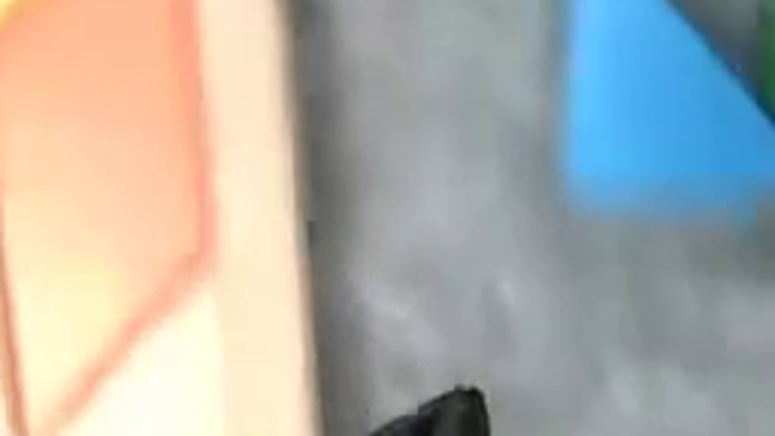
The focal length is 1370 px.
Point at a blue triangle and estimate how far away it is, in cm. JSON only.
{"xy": [667, 131], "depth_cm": 17.6}
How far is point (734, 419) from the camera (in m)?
0.19
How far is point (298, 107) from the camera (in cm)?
18.1
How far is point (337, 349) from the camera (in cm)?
18.7
